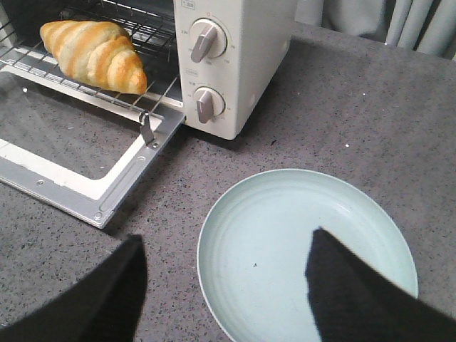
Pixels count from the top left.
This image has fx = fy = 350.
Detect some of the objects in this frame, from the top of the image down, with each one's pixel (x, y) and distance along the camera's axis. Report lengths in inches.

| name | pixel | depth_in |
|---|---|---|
| croissant | [102, 54] | 14.1 |
| white toaster oven | [78, 149] | 16.6 |
| light green plate | [254, 243] | 13.7 |

